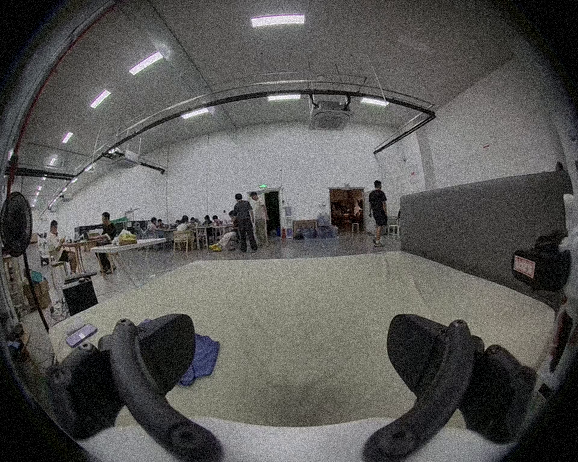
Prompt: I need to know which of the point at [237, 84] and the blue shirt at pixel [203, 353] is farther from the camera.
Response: The point at [237, 84] sits farther back.

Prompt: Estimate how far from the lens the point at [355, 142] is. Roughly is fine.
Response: The depth is 22 feet.

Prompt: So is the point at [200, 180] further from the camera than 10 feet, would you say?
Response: Yes.

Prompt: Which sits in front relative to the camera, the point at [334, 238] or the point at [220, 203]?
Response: The nearer one is the point at [334, 238].

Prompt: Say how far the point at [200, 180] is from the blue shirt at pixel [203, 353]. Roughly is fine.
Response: Close to 27 feet.

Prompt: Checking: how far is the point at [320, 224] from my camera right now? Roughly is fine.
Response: Roughly 22 feet from the viewpoint.

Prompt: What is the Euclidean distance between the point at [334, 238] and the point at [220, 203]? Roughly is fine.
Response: It's about 17 feet.

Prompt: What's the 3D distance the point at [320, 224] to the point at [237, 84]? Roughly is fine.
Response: Straight line: 20 feet.

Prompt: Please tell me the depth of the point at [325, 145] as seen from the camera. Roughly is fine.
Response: Estimated at 23 feet.

